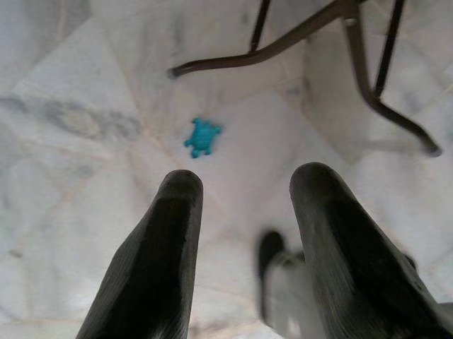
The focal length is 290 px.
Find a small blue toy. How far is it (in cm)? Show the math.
Pixel: (203, 136)
Edges: (191, 157), (208, 122)
Apparent size = sqrt((208 - 191)**2 + (157 - 122)**2) = 39 px
Physical size ~ 9.0 cm
Distance = focal length * physical size / apparent size = 290 * 9.0 / 39 = 66.9 cm
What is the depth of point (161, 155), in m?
0.68
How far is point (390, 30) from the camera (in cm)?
58.4
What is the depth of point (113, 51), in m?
0.71
